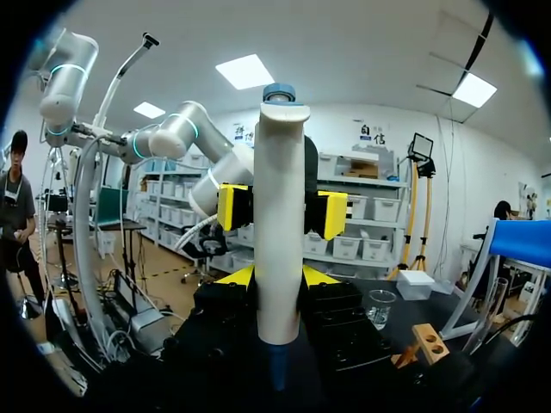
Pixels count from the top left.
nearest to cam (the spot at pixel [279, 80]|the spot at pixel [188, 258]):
The spot at pixel [279, 80].
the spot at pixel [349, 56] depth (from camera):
5 feet.
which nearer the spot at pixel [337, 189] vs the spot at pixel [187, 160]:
The spot at pixel [337, 189].
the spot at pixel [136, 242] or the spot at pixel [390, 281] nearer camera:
The spot at pixel [390, 281].
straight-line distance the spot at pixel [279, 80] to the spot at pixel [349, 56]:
3 feet.
